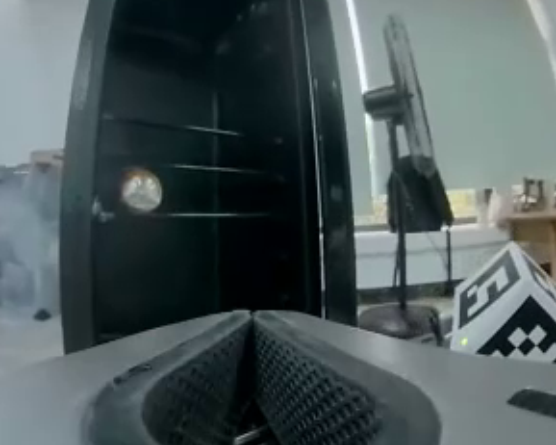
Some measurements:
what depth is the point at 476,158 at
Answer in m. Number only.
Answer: 1.93
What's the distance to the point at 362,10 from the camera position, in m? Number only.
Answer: 1.85
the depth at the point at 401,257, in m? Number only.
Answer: 1.46
